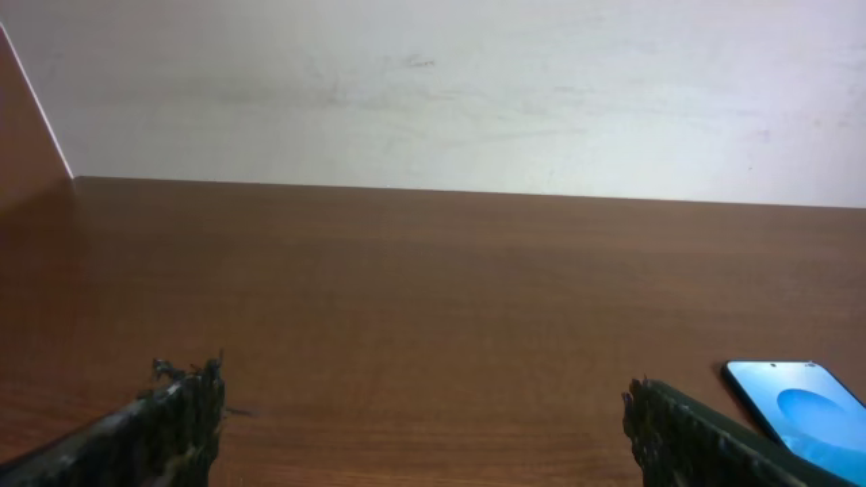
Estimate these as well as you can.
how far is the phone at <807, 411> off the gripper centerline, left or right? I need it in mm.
right 254
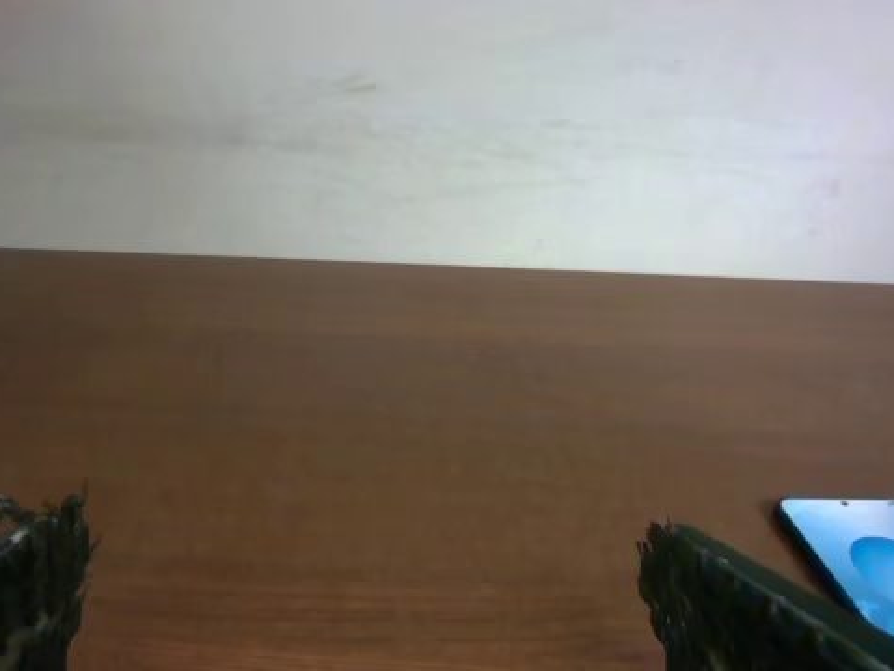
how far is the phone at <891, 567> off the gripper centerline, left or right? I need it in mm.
right 255
